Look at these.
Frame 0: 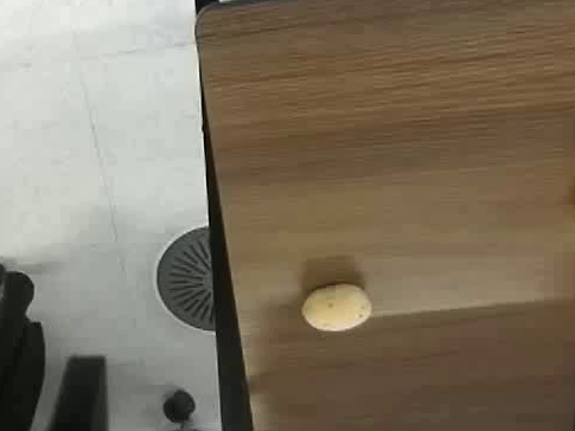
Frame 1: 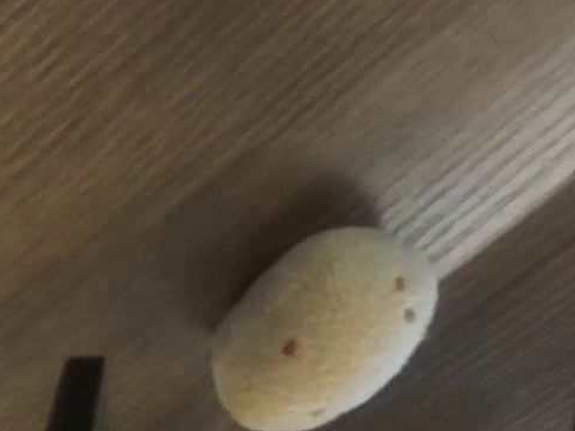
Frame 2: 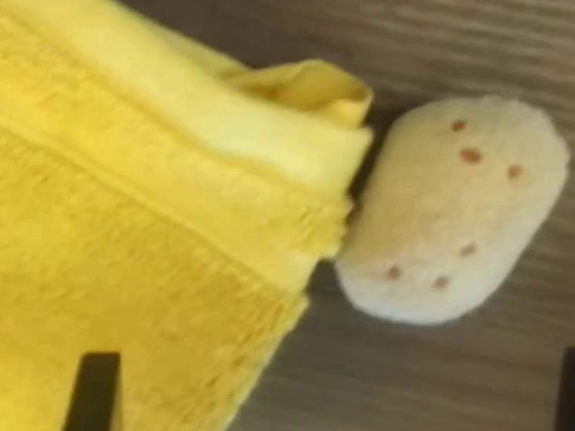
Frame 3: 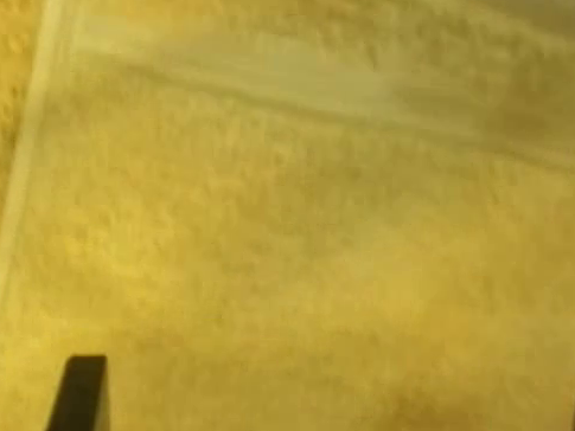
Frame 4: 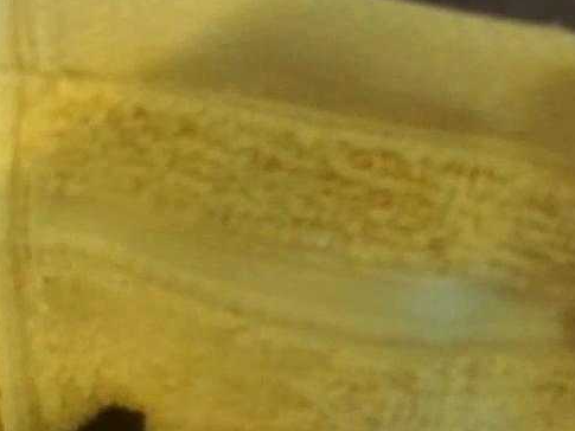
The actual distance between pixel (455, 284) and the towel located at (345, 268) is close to 16 mm.
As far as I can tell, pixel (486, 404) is 135 mm from the camera.
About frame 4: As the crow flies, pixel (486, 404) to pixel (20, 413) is 74 mm.
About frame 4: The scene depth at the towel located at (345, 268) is 131 mm.
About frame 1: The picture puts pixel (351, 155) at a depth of 223 mm.
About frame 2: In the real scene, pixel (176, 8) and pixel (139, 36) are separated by 19 mm, point to point.
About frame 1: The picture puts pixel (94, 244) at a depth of 216 mm.
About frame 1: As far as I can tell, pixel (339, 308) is 218 mm from the camera.
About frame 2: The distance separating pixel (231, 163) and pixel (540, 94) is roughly 78 mm.
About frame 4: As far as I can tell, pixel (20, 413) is 138 mm from the camera.
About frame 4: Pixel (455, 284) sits 131 mm from the camera.
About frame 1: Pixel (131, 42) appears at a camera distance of 196 mm.
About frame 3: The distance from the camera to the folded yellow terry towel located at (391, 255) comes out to 190 mm.
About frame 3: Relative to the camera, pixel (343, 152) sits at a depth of 184 mm.
